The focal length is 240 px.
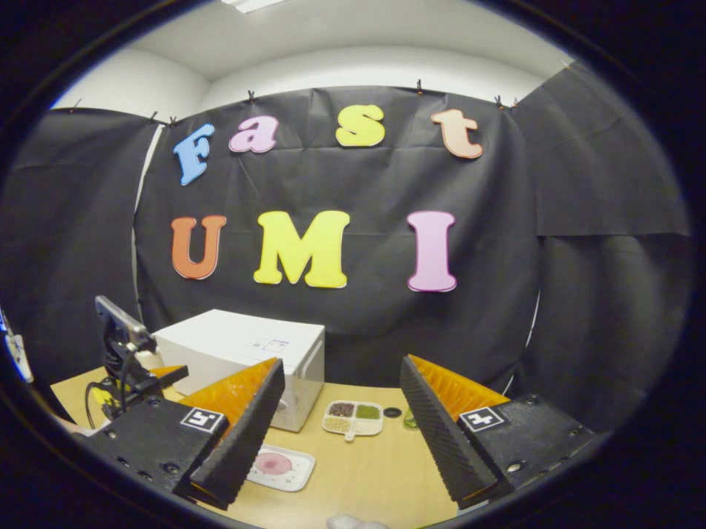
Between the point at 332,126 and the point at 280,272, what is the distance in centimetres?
69.4

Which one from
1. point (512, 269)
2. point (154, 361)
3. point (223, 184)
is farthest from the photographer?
point (223, 184)

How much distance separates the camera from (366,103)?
775 mm

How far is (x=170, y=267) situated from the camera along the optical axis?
0.84 meters

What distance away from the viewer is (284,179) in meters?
0.81

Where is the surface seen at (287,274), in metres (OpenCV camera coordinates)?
(-0.234, 0.040, 0.813)

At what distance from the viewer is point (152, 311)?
871 mm

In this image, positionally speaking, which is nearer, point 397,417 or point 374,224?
point 397,417

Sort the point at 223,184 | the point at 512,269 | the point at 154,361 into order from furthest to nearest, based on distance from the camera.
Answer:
1. the point at 223,184
2. the point at 512,269
3. the point at 154,361

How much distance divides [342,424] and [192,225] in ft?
3.31

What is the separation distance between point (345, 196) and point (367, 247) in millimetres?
222

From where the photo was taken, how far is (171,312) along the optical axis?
85.4 centimetres

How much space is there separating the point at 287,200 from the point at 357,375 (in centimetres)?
78.5

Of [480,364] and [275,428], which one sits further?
[480,364]

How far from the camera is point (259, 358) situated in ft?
1.41

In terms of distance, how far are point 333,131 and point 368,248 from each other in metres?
0.55

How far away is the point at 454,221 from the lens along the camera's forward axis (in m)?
0.74

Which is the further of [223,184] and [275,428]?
[223,184]

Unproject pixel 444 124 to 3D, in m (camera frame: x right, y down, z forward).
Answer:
(0.384, -0.644, 0.734)

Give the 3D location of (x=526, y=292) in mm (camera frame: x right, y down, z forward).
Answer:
(658, 111, 698)

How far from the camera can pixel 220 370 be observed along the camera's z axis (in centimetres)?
41.0

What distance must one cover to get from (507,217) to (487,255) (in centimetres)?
18.7

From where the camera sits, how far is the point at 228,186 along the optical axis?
80.7 cm
